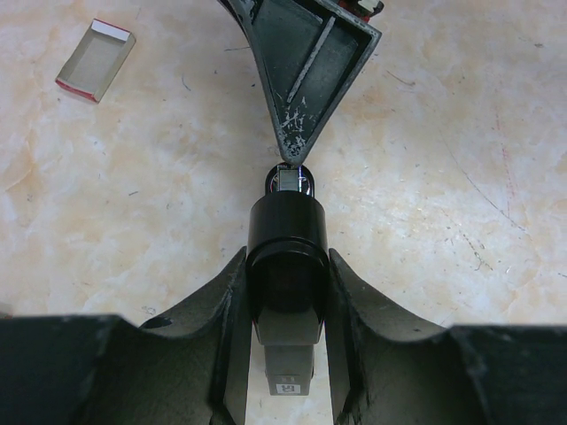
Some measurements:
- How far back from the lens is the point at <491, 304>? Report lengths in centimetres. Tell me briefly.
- Close to 24.8 cm.
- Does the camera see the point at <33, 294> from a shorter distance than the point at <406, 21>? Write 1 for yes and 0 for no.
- 1
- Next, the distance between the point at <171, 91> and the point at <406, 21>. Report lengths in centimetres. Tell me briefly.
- About 21.4 cm apart.
